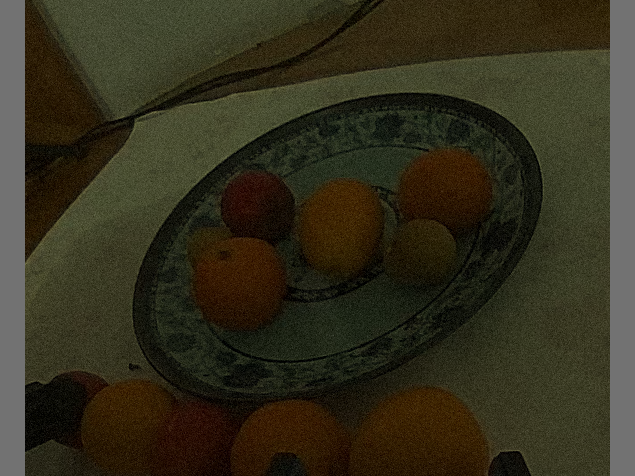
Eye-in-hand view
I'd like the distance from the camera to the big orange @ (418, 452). approx. 5 inches
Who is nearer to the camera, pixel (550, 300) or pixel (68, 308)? pixel (550, 300)
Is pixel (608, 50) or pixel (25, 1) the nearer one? pixel (608, 50)
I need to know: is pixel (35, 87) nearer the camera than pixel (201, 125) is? no
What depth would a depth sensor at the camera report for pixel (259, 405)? approx. 6 inches
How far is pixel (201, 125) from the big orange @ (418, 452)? approx. 13 inches
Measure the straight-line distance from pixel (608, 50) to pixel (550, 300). approx. 8 inches
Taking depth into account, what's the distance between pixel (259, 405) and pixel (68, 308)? approx. 7 inches
